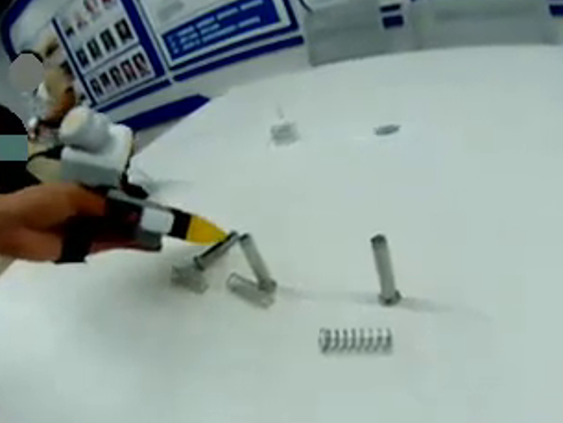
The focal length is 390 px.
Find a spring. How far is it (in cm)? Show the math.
Position in the image: (331, 338)
Edges: (320, 339), (392, 339)
Apparent size = 392 - 320 = 72 px
True size ~ 5.1 cm
Distance from the camera = focal length * true size / apparent size = 390 * 5.1 / 72 = 27.6 cm
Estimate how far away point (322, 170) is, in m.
0.499
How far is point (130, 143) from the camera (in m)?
0.348
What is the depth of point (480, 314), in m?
0.243
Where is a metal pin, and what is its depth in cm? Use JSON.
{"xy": [390, 292], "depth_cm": 27.9}
